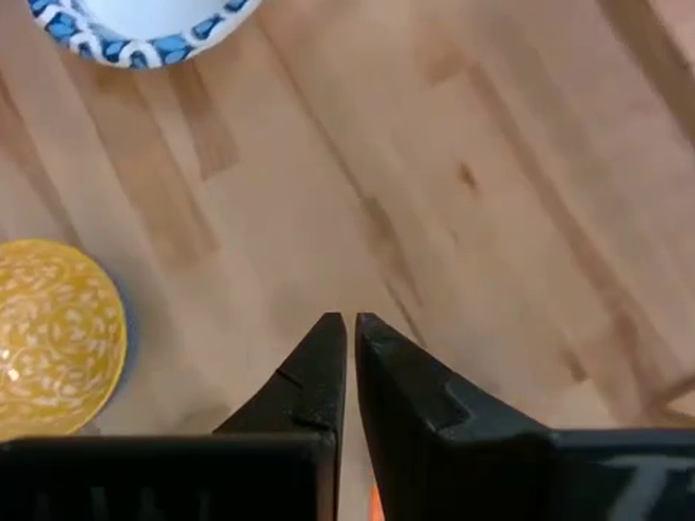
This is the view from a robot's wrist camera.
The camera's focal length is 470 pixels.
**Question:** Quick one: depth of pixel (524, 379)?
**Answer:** 32.2 centimetres from the camera.

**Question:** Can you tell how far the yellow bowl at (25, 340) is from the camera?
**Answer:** About 30.5 centimetres.

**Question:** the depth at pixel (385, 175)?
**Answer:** That's 32.9 centimetres.

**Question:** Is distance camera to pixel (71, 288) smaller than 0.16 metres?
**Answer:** No

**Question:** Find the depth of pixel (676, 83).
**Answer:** Roughly 33.7 centimetres from the viewpoint.

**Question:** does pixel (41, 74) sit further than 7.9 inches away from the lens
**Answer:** Yes

